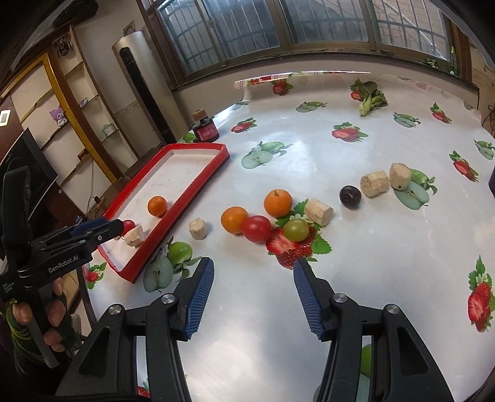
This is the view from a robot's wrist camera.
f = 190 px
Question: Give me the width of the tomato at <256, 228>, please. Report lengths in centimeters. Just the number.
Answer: 3.3

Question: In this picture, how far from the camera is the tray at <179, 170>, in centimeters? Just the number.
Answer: 38.9

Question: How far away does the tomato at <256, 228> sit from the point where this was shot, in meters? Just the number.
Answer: 0.206

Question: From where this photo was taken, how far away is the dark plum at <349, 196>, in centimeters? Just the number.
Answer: 20.2

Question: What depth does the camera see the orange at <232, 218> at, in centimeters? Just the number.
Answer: 22.3

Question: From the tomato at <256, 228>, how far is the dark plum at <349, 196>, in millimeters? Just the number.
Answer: 115

